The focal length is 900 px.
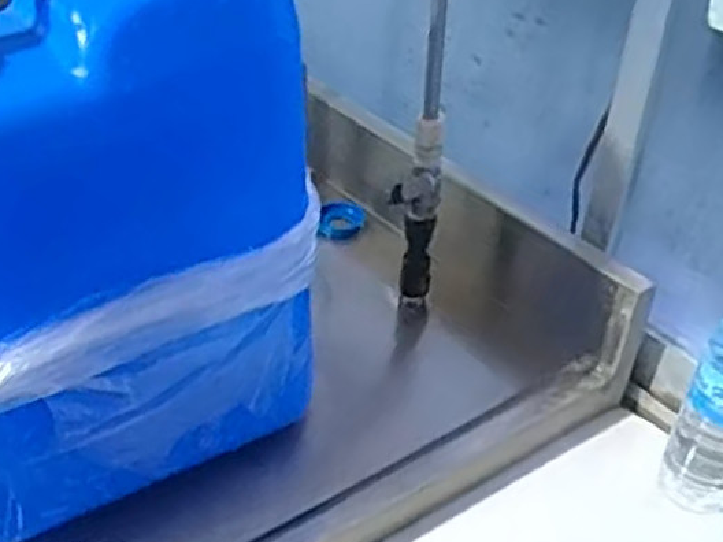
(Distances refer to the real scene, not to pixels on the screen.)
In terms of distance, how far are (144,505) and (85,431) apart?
0.392ft

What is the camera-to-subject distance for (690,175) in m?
0.777

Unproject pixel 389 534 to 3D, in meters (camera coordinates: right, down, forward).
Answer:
(0.023, 0.215, 0.728)

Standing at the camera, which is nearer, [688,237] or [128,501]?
[128,501]

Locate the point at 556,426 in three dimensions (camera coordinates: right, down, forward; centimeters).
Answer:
(16.8, 13.9, 81.8)

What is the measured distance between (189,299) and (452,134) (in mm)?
506

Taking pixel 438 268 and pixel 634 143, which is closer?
pixel 634 143

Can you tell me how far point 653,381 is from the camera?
861 mm

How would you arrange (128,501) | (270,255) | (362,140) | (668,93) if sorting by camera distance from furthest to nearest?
(362,140), (668,93), (128,501), (270,255)

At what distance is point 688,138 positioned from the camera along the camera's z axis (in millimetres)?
768

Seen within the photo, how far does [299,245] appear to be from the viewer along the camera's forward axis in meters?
0.655

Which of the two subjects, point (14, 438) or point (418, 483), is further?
point (418, 483)

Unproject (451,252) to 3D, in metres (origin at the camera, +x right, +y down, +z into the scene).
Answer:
(0.090, -0.017, 0.978)

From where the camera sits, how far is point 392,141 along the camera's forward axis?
110.3cm

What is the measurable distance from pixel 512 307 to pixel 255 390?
396 millimetres

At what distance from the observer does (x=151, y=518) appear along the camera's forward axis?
0.698 meters

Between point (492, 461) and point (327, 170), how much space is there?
47.2 centimetres

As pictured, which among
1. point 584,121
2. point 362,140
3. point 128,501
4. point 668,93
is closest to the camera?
point 128,501

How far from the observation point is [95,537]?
0.681 meters

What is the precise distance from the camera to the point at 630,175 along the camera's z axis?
815mm

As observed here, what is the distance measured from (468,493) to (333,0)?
2.772 ft

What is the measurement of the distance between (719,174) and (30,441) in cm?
55.7

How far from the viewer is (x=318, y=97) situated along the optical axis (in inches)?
42.30
